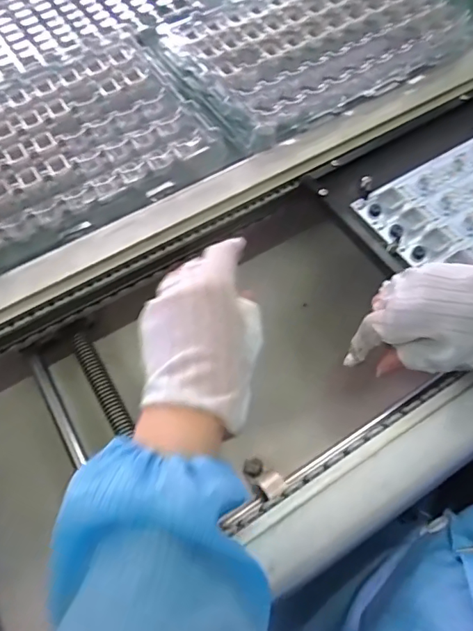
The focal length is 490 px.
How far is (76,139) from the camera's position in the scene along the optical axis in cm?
48.9

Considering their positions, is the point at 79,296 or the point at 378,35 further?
the point at 378,35

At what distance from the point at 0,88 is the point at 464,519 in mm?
597

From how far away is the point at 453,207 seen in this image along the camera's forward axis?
0.48m

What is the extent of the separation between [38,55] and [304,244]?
38.7 cm

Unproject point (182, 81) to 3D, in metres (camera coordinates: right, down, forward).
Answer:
(-0.060, -0.262, 0.529)

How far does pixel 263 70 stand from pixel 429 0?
242 millimetres

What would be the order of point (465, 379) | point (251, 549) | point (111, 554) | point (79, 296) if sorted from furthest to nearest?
point (79, 296) > point (465, 379) > point (251, 549) > point (111, 554)

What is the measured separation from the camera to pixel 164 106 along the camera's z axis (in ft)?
1.64

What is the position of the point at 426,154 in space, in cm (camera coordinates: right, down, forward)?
(19.9, -17.0, 51.8)

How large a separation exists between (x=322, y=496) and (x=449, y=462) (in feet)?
0.32

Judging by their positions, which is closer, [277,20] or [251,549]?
[251,549]

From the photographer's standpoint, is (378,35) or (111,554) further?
(378,35)

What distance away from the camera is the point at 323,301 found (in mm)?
584

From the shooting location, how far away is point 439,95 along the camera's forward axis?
0.56 metres

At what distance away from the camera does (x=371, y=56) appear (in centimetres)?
54.7

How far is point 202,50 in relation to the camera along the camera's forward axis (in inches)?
20.67

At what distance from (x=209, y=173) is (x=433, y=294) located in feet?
0.82

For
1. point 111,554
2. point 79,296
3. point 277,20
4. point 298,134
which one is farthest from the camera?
point 277,20

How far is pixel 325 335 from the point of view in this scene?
1.948 feet

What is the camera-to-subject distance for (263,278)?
0.59 metres

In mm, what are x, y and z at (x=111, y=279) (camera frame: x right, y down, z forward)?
(-116, -34, 447)

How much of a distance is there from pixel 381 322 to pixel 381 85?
0.29 meters
